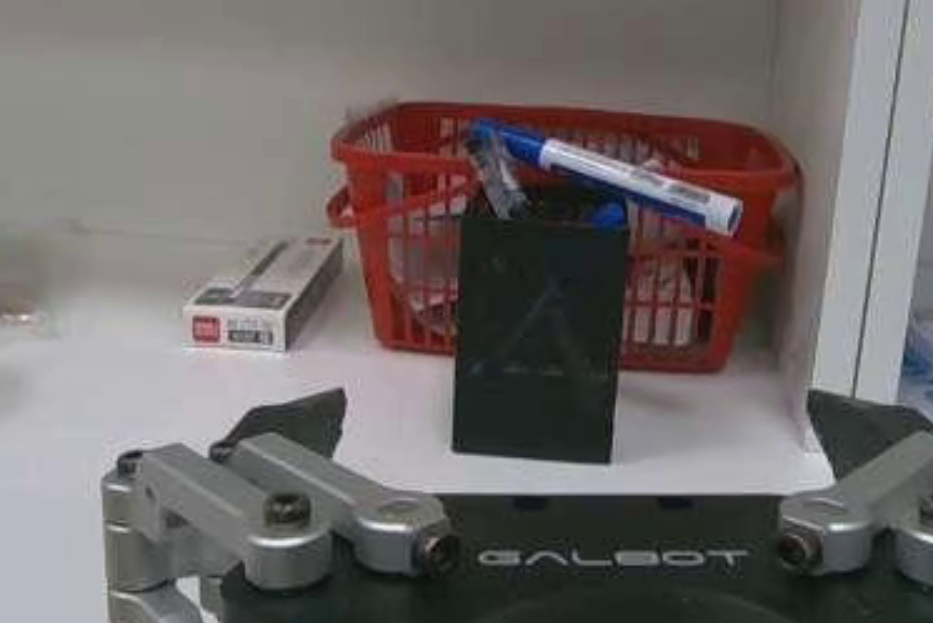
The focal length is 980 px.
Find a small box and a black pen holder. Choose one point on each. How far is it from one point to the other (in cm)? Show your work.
Small box: at (256, 303), depth: about 53.7 cm
Black pen holder: at (539, 276), depth: about 41.2 cm
Difference across the image: about 15.7 cm
Depth difference = 53.7 - 41.2 = 12.5 cm
Total distance = sqrt(difference across the image^2 + depth difference^2) = sqrt(15.7^2 + 12.5^2) = 20.1 cm
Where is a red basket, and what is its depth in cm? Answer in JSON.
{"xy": [689, 288], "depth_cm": 51.1}
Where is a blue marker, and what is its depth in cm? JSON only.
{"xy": [669, 196], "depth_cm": 43.7}
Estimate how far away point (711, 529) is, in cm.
13.1
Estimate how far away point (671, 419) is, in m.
0.476
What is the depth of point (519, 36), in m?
0.660
